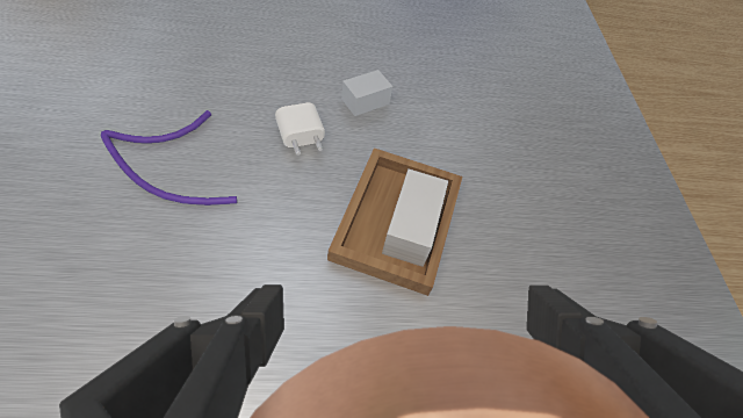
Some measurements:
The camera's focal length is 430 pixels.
The displacement from the fingertips to the block at (x=416, y=218) in the end-effector frame is two centimetres to the right, one centimetre up and fifteen centimetres forward.
The charger sits twenty-four centimetres from the gripper's fingertips.
Moving straight along its axis, the tool tip reaches the level of the block at (x=366, y=92) after twenty-five centimetres.
For the jaws to reach the tray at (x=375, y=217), they need to travel one centimetre to the left, zero centimetres up and eighteen centimetres forward.
